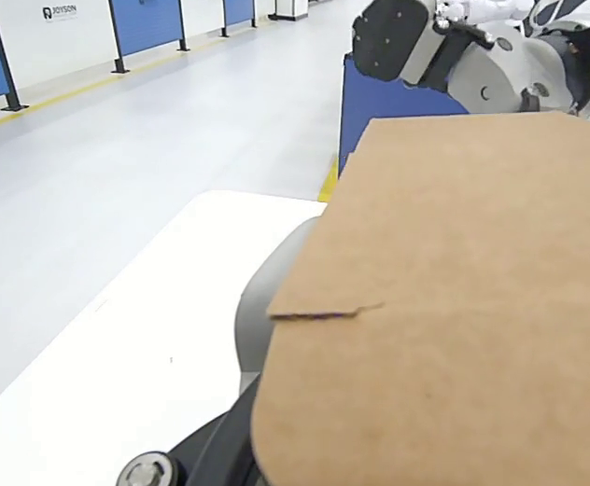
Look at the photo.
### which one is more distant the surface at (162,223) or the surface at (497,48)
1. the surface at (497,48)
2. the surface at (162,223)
2. the surface at (162,223)

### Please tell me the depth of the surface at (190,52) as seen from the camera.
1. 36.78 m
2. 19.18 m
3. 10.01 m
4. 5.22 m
4. 5.22 m

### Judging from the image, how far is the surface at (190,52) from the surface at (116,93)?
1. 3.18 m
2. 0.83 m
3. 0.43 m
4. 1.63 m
4. 1.63 m

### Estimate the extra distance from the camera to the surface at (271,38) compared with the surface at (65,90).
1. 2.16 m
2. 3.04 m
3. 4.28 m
1. 2.16 m

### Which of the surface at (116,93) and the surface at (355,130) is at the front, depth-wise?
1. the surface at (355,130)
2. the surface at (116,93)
1. the surface at (355,130)

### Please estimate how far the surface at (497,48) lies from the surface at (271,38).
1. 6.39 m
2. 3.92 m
1. 6.39 m

